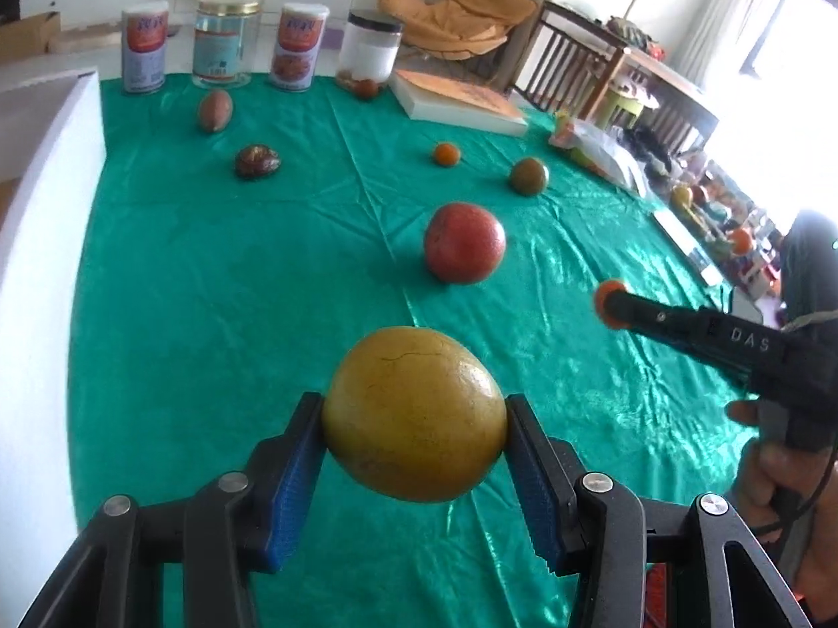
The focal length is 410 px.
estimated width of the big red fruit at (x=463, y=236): 7 cm.
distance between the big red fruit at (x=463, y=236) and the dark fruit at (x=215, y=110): 30 cm.
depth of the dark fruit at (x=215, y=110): 37 cm.
